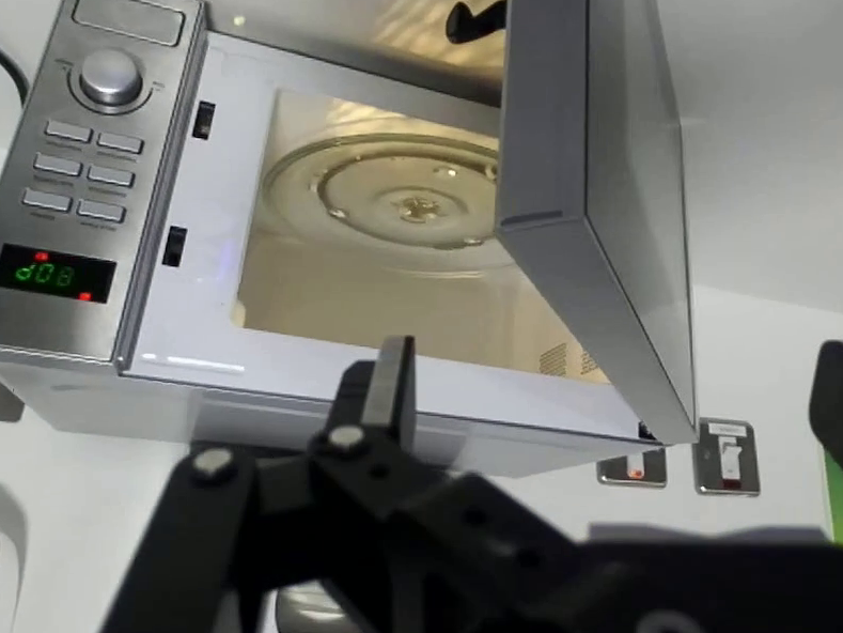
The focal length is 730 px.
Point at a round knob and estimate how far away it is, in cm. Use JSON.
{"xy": [109, 73], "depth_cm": 42.5}
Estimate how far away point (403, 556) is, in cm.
9.5
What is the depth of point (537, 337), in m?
0.732
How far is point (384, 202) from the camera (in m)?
0.648
